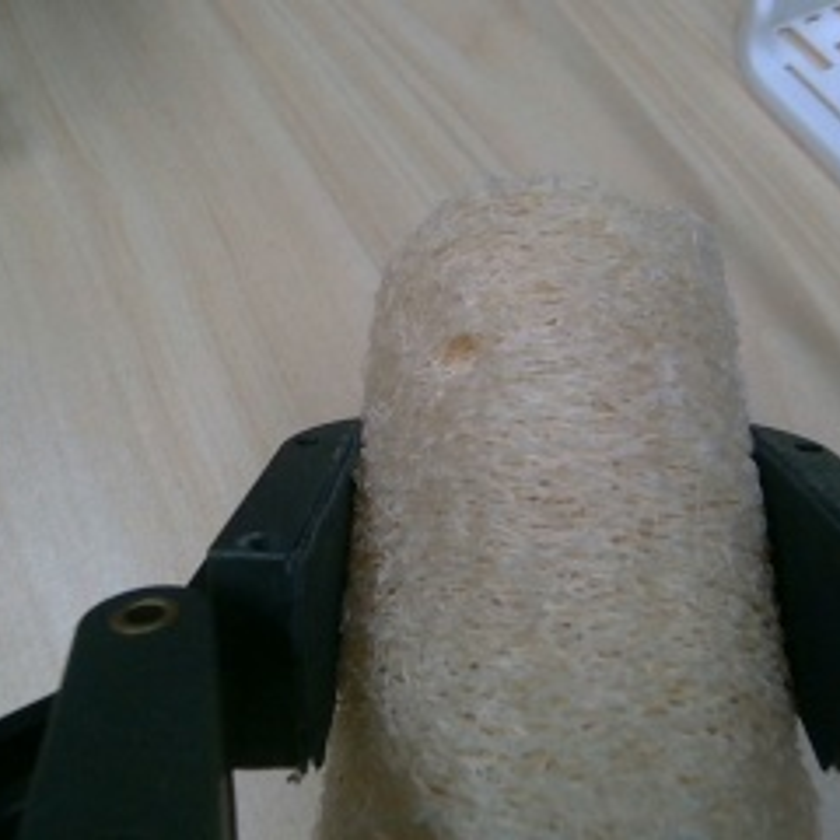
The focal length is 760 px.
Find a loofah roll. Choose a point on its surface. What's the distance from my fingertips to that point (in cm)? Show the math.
Where the fingertips would meet: pixel (531, 464), depth ≈ 11.2 cm
Loofah roll: pixel (568, 708), depth ≈ 5.4 cm
Ahead = object depth - fingertip depth = 5.4 - 11.2 = -5.8 cm
Right of the fingertips ≈ -0.2 cm
Down from the fingertips ≈ 1.4 cm
Distance = sqrt(ahead^2 + right^2 + down^2) = sqrt((-5.8)^2 + (-0.2)^2 + 1.4^2) = 6.0 cm
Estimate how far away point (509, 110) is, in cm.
18.0
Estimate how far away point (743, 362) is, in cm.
15.2
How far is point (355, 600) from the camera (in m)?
0.073
